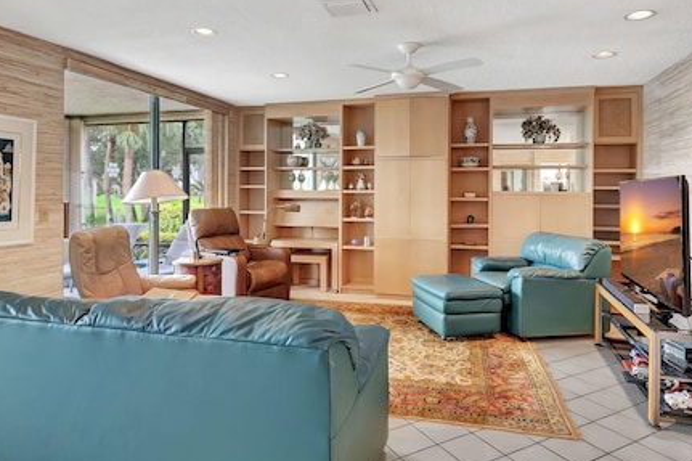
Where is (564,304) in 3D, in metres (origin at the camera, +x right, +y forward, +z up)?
(1.90, 4.03, -0.63)

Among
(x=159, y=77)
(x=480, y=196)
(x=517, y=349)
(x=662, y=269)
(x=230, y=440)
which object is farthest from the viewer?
(x=480, y=196)

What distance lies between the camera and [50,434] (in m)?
1.77

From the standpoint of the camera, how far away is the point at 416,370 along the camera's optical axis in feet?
11.3

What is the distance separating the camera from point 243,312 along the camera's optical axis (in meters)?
1.63

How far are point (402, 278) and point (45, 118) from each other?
12.8 ft

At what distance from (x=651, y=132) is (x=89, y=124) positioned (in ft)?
22.9

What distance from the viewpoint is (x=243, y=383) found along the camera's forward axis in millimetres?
1527

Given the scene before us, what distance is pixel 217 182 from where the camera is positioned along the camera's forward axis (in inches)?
243

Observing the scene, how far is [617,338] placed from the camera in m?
4.00

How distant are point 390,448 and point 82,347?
155 centimetres

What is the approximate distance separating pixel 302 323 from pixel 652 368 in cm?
222

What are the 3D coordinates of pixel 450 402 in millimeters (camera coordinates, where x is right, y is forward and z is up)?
(650, 2937, -1052)

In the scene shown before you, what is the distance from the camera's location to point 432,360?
11.9 ft

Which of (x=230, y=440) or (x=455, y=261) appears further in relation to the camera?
(x=455, y=261)

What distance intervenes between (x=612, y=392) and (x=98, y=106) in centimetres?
635

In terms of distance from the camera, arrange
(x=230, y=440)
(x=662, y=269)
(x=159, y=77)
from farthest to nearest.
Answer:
1. (x=159, y=77)
2. (x=662, y=269)
3. (x=230, y=440)

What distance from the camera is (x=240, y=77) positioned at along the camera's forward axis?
470 centimetres

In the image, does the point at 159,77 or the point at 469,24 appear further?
the point at 159,77

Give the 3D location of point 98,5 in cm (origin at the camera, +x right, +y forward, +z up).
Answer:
(-154, 279, 141)

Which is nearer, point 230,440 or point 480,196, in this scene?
point 230,440

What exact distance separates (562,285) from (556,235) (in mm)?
870

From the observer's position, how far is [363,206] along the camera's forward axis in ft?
20.1
